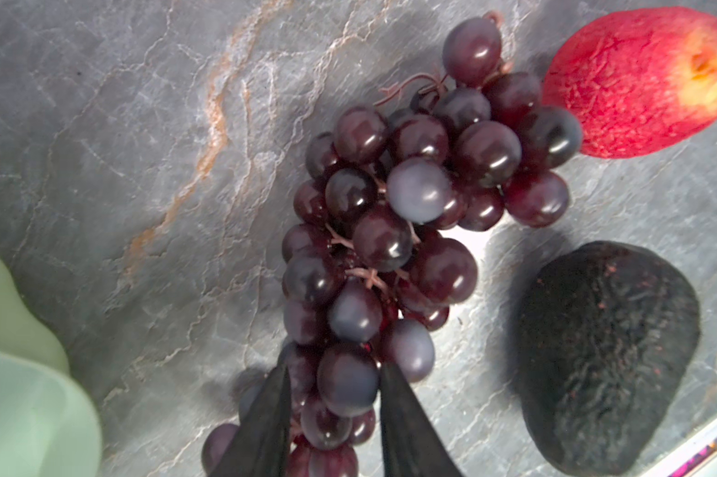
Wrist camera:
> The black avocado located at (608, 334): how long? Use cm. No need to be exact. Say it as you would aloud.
nine centimetres
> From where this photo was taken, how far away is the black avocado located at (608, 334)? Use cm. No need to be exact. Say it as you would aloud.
eleven centimetres
